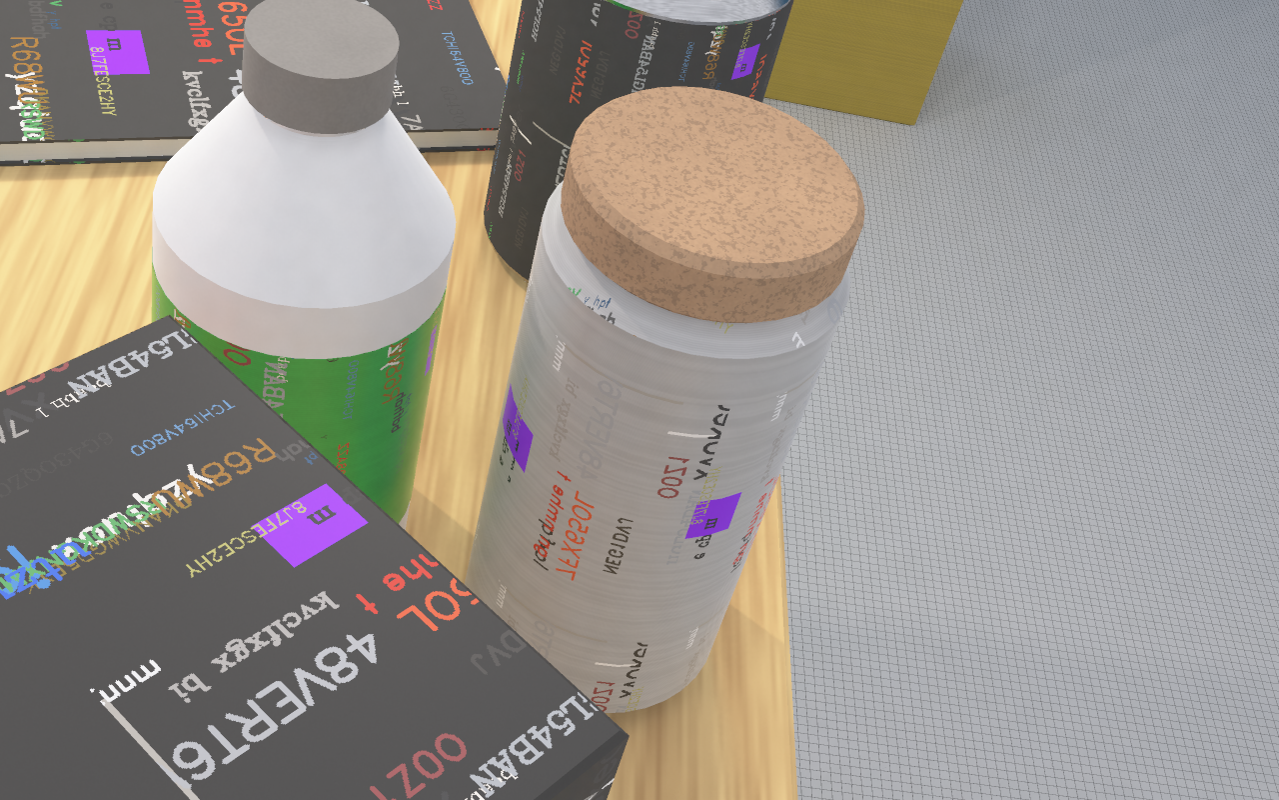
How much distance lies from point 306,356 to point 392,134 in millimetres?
49

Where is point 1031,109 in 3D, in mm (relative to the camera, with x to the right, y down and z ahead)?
(579, -429, 2451)

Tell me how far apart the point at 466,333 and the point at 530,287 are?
5.88 inches

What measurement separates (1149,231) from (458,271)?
6.389 feet

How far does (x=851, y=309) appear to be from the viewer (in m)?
2.030

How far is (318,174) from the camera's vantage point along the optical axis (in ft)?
1.079

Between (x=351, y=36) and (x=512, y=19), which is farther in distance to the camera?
(x=512, y=19)

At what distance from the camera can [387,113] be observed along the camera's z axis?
0.341 meters

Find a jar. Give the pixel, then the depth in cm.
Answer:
(659, 381), 31.8 cm

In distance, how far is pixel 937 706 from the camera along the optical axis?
1.620 m

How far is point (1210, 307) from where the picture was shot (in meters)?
2.190

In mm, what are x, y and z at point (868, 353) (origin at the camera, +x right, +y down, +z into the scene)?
(273, -55, 1978)

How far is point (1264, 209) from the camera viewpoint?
2389 millimetres

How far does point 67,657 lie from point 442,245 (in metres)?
0.206

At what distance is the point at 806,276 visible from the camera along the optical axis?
308 mm

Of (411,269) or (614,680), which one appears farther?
(614,680)

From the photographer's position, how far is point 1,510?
0.166 metres
